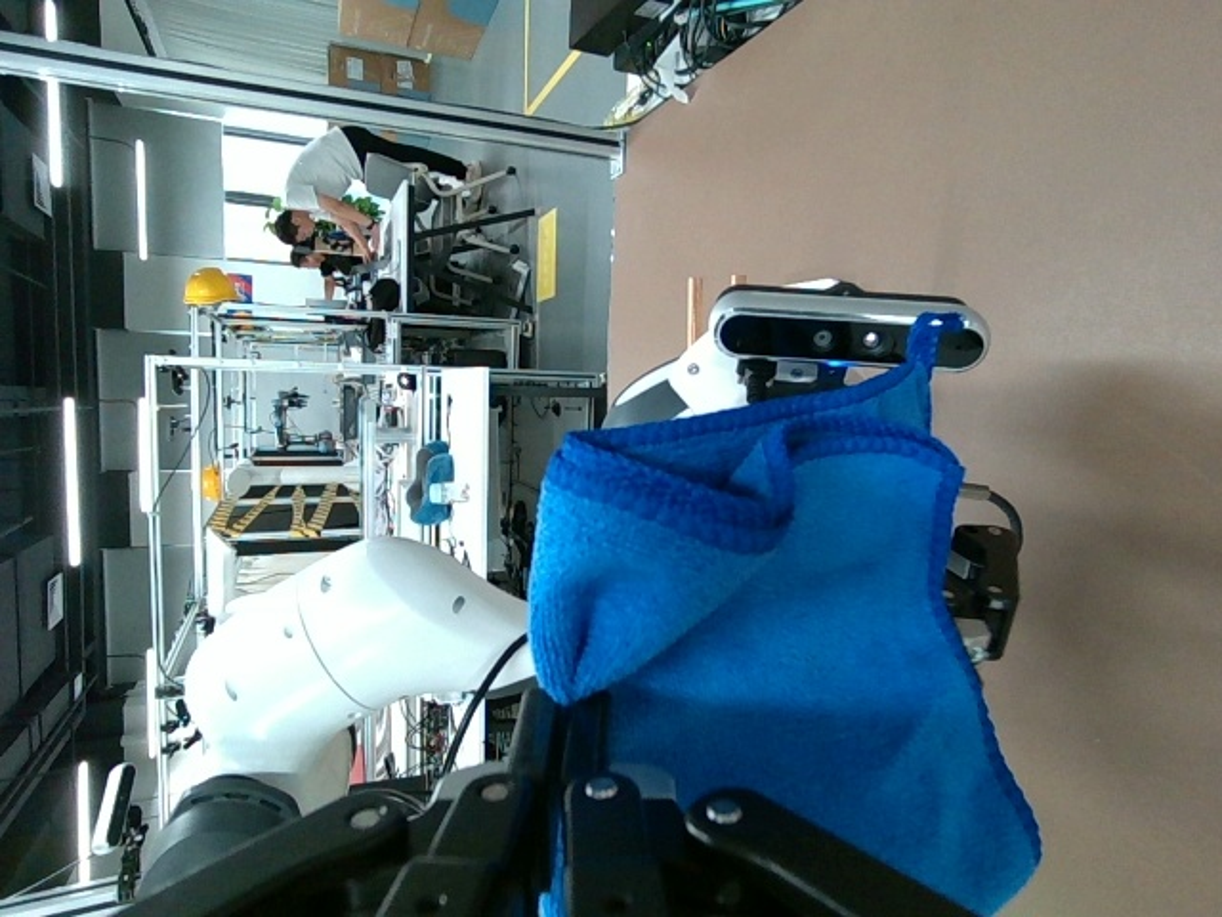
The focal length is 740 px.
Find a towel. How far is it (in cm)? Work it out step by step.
Pixel: (739, 564)
Opposite edges: (541, 681), (948, 615)
Apparent span = √((948 - 541)² + (681 - 615)²) = 412 px
Actual span ≈ 7.8 cm
Distance from the camera = focal length · actual span / apparent span = 740 · 7.8 / 412 = 14.0 cm
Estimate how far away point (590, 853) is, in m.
0.096
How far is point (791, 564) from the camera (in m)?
0.140
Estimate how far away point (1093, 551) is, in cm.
51.1
